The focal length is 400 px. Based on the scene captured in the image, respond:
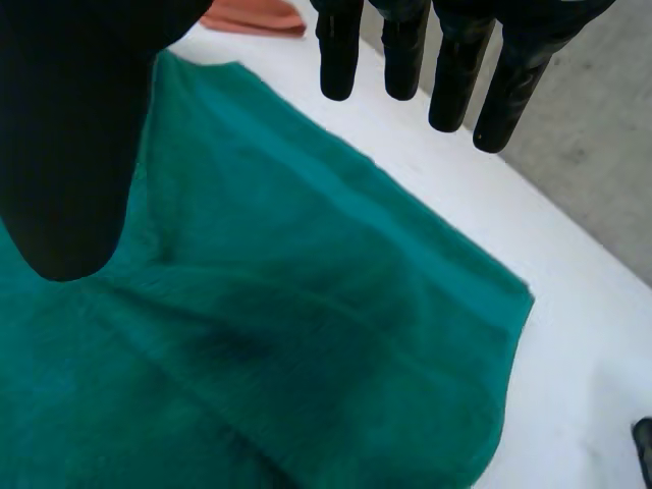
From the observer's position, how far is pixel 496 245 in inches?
17.30

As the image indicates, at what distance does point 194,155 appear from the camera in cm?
32.1

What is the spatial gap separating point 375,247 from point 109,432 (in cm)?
22.6

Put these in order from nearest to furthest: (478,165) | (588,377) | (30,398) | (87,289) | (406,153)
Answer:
1. (30,398)
2. (87,289)
3. (588,377)
4. (406,153)
5. (478,165)

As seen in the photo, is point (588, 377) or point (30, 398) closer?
point (30, 398)

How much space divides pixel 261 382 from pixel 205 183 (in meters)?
0.159

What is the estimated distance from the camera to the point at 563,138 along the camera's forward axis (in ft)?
1.944

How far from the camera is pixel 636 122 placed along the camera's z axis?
0.530 meters

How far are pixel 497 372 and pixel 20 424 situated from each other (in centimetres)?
29.3

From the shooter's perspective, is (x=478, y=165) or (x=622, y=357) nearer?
(x=622, y=357)

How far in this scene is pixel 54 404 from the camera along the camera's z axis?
6.86 inches

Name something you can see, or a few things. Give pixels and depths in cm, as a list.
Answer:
- green cloth (286, 346): 24.4 cm

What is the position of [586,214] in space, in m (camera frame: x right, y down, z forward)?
(0.395, -0.040, 0.595)

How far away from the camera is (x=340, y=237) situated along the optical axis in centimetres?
32.7

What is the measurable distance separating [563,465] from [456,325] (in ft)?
0.376

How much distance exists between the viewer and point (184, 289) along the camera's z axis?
23.8 centimetres

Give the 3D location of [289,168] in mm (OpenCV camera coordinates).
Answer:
(-29, -65, 362)

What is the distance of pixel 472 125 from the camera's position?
26.72 inches
